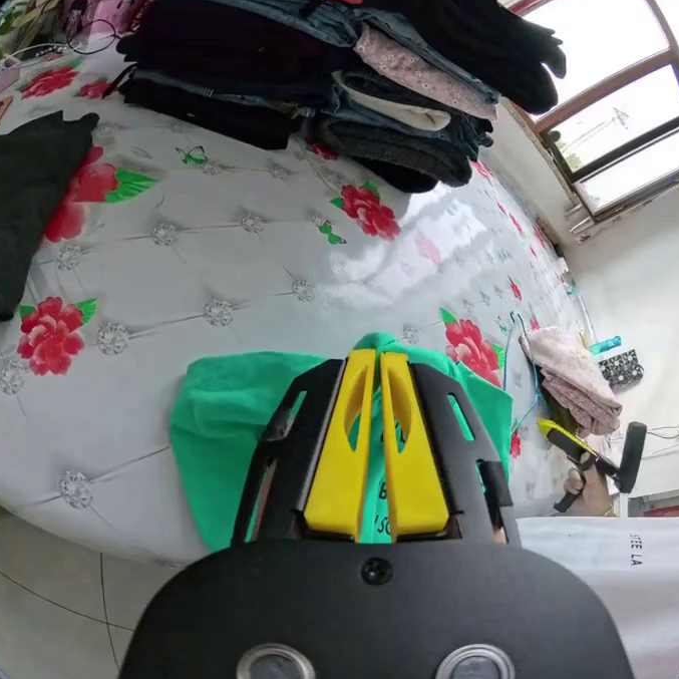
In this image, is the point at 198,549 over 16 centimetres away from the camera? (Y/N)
Y
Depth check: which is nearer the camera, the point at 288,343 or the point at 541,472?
Measured from the camera, the closer of the point at 288,343 and the point at 541,472 is the point at 288,343.
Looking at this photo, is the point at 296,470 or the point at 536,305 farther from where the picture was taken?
From the camera's viewpoint, the farther of the point at 296,470 and the point at 536,305 is the point at 536,305.
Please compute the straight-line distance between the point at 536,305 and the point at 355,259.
Straight-line distance, the point at 536,305 to the point at 355,259: 98.3 centimetres.
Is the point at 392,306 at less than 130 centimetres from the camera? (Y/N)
Y
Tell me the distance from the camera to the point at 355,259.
The point at 355,259 appears at a camera distance of 50.3 centimetres.
